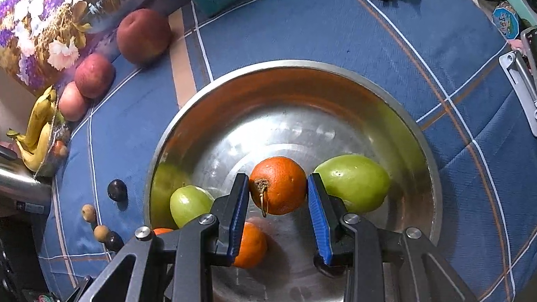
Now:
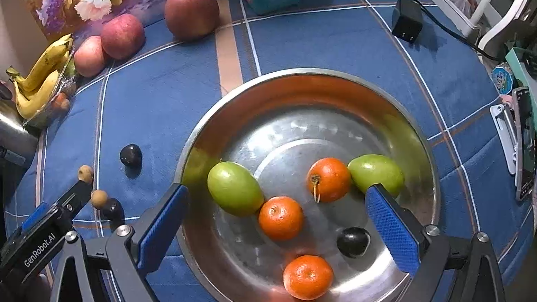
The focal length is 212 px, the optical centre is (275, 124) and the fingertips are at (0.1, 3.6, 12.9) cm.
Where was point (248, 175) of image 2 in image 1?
[203, 200]
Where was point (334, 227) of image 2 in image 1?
[310, 243]
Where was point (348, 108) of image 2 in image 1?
[312, 100]
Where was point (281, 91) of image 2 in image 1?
[230, 98]
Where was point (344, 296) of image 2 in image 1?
out of view
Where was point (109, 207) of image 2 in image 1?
[109, 240]
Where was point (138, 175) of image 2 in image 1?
[126, 207]
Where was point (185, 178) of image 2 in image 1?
[154, 208]
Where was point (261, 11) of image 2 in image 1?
[210, 12]
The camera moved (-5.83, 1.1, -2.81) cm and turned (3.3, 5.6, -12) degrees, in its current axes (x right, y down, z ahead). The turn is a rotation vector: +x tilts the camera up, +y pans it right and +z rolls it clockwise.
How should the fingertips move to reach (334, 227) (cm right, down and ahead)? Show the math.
Same point in image 1: (310, 243)
Lens distortion: too large to triangulate
Depth by eye ≈ 17.1 cm
Right of the camera ≈ 5.3 cm
Down from the camera ≈ 9.2 cm
Offset = (right, down, depth) - fingertips = (5.3, 9.2, 17.1) - (0.1, 3.6, 12.9) = (5.2, 5.6, 4.2) cm
Between the fingers? no
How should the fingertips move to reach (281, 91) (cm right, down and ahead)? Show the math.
Same point in image 1: (230, 98)
Lens distortion: small
With the camera's turn undone = (230, 98) rotated by (-3.3, -5.6, 12) degrees = (214, 99)
Disparity in x = 214 - 281 = -67 px
Pixels from centre = 214 - 275 = -61 px
Depth = (focal length × move right - pixels from centre × move ahead) / disparity = (212 × (-5.83) - (-61) × (-2.81)) / (-67) = (-1235.96 - 171.41) / (-67) = -1407.37 / (-67) = 21.0 cm
Right of the camera = (x - centre x) × depth / focal length = (281 - 275) × 21.0 / 212 = 0.6 cm
Down from the camera = (y - centre y) × depth / focal length = (91 - 124) × 21.0 / 212 = -3.3 cm
Offset = (right, down, depth) - fingertips = (0.6, -3.3, 21.0) - (0.1, 3.6, 12.9) = (0.5, -6.9, 8.1) cm
Between the fingers? no
